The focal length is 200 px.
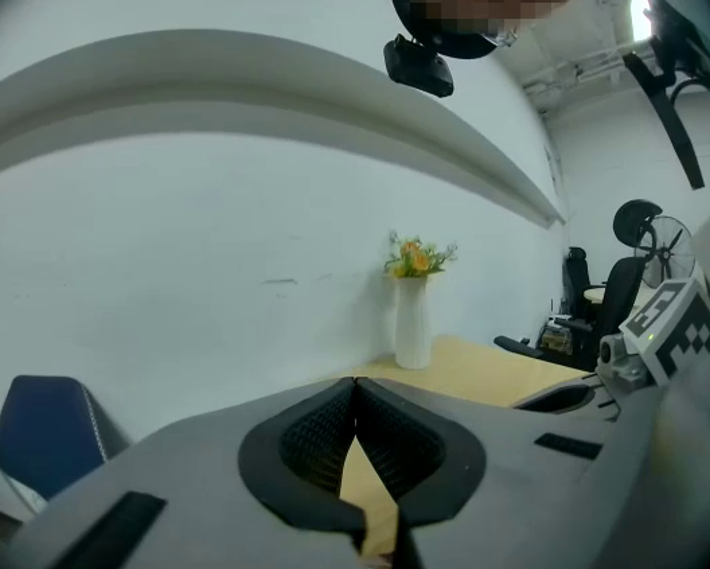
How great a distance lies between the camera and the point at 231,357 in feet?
1.284

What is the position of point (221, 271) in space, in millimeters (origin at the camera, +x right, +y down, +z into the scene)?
(-278, -27, 375)

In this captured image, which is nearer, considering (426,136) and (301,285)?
(301,285)

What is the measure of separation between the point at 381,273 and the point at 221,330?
43.2 cm

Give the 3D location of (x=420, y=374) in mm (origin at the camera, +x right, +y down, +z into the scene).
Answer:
(168, 232, 484)

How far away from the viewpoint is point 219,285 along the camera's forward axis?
1.231 ft

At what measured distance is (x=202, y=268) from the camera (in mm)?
355

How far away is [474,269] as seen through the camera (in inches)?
33.51

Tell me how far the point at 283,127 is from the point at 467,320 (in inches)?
38.77

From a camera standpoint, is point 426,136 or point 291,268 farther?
point 426,136

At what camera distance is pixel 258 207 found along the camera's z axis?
40.6 centimetres

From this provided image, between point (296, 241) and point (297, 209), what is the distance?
78 millimetres

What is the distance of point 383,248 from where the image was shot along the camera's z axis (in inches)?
22.88

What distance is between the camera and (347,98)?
46.3 cm

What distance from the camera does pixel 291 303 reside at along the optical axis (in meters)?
0.455

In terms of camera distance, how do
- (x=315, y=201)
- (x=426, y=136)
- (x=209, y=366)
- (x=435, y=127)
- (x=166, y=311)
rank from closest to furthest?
(x=166, y=311) → (x=209, y=366) → (x=315, y=201) → (x=435, y=127) → (x=426, y=136)

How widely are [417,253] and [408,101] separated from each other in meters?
0.487

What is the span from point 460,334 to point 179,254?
990 millimetres

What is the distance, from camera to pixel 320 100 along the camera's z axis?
0.456 metres

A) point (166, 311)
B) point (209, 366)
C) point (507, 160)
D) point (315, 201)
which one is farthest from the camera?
point (507, 160)

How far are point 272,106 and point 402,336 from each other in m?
0.691

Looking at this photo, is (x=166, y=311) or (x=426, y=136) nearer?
(x=166, y=311)

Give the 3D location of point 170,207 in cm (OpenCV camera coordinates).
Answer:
(-37.7, -15.6, 31.1)
